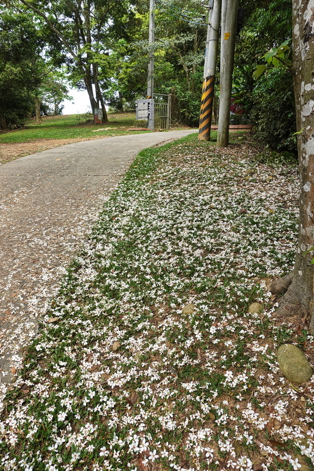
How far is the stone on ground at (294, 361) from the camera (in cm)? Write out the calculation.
Edge pixels: (282, 344), (304, 383)
Physical size ≈ 28.3 cm
Apparent size = sqrt((304 - 282)^2 + (383 - 344)^2) = 45 px
Focal length ≈ 290 px
Distance = focal length * physical size / apparent size = 290 * 28.3 / 45 = 182.4 cm
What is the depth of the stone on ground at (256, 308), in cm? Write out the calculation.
Edge pixels: (248, 308), (263, 308)
Physical size ≈ 12.3 cm
Apparent size = 263 - 248 = 15 px
Distance = focal length * physical size / apparent size = 290 * 12.3 / 15 = 237.8 cm
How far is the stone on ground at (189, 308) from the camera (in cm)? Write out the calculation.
Edge pixels: (181, 309), (194, 309)
Physical size ≈ 11.1 cm
Apparent size = 194 - 181 = 13 px
Distance = focal length * physical size / apparent size = 290 * 11.1 / 13 = 247.6 cm
